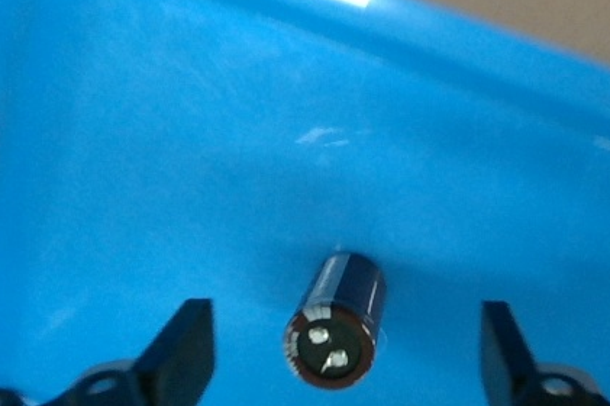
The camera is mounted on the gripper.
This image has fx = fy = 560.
Prompt: Tell me if the tool tip is pointed at the capacitor at x=329, y=340 with no more than 2 centimetres of miss.
Response: yes

Prompt: How far away does the capacitor at x=329, y=340 sit from the point where this was shot? Say it as you would aloud.
Response: eighteen centimetres

